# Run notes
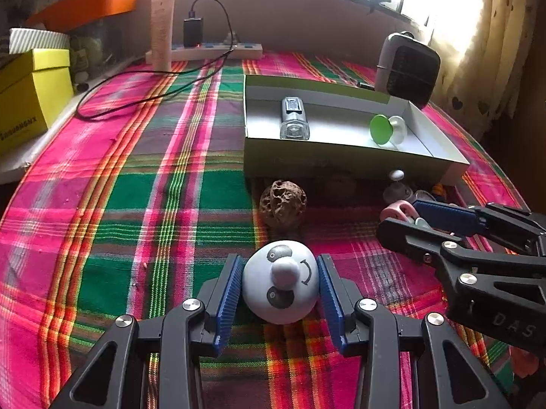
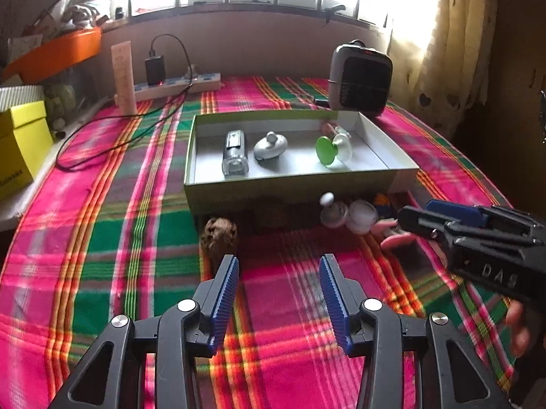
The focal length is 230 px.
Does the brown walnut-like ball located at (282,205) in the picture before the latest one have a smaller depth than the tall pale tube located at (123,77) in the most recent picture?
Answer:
Yes
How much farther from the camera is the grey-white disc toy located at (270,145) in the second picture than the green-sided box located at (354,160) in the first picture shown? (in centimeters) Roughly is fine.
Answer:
8 cm
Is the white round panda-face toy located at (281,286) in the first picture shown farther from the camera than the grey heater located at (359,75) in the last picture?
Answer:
No
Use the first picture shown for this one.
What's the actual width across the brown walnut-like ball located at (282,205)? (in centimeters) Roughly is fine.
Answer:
Around 3 cm
